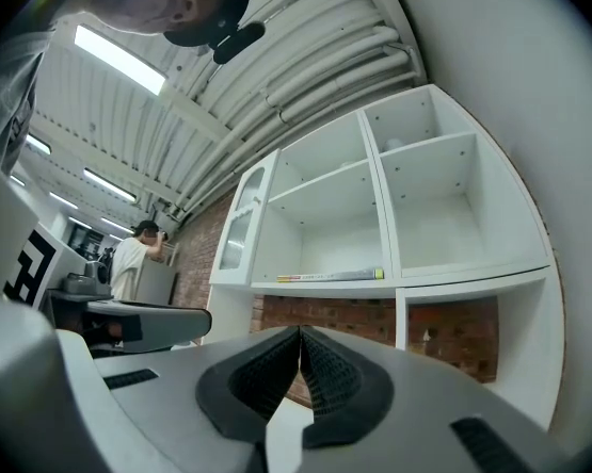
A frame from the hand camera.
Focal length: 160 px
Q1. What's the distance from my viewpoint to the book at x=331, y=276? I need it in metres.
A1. 0.320 metres

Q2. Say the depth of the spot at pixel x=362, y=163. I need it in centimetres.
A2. 39.5 centimetres

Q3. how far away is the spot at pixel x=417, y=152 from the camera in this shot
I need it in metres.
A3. 0.320 metres

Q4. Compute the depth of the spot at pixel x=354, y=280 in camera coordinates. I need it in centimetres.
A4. 28.8 centimetres

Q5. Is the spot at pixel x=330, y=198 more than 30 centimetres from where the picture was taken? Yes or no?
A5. yes

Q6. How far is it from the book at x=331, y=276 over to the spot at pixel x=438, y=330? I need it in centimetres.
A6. 41.8 centimetres

